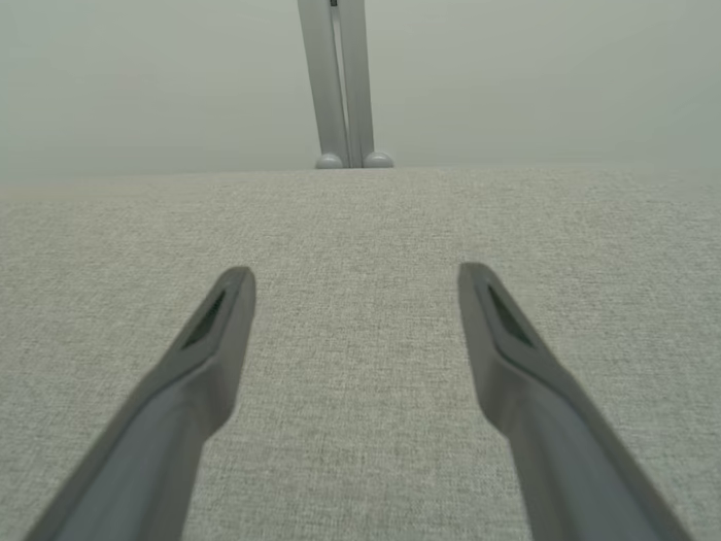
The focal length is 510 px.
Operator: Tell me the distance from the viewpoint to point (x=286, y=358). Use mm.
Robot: 229 millimetres.
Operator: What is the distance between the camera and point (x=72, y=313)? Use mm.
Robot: 263 millimetres.
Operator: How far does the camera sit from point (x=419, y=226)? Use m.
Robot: 0.306 metres.
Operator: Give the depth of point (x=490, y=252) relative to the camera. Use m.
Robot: 0.278 metres.
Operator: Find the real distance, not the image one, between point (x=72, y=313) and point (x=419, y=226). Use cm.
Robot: 19.9 centimetres.
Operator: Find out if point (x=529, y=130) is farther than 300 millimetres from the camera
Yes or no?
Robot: Yes.
